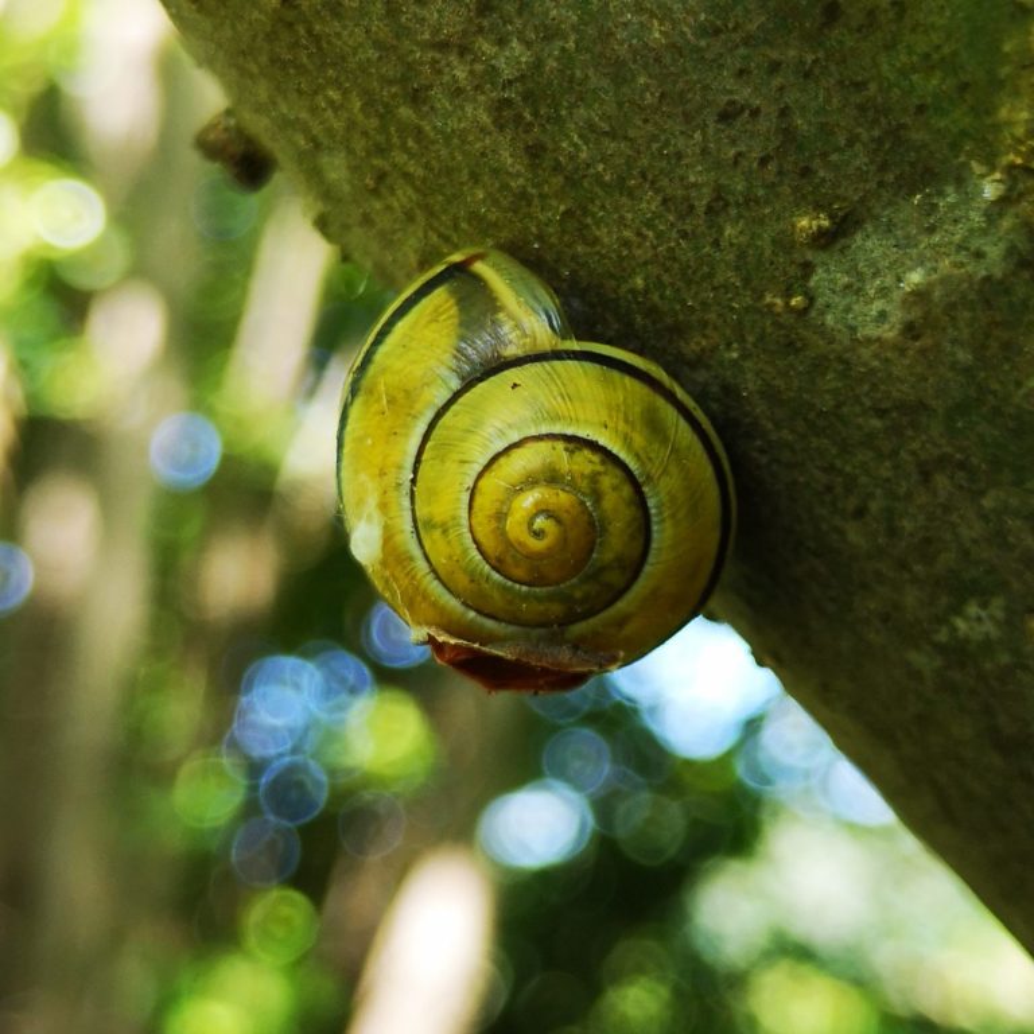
[request] how wide would u say the yellow snail shell is
[reply] 2.1 cm
